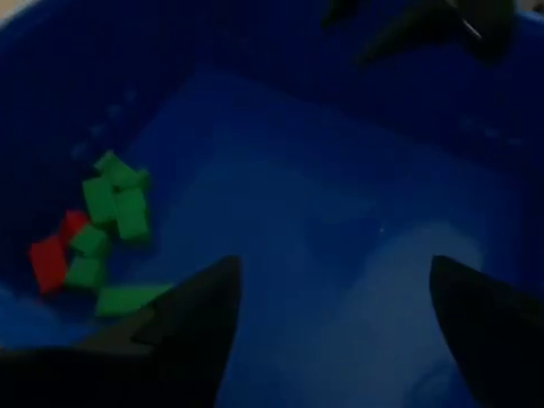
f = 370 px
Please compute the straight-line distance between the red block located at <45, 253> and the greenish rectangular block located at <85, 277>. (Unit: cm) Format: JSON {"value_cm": 6.1}
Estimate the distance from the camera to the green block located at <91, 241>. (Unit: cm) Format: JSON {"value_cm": 38.7}
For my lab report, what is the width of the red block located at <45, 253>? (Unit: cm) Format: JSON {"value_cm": 3.2}
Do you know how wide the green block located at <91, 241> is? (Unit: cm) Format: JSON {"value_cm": 3.6}
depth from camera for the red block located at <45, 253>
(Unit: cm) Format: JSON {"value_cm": 38.5}
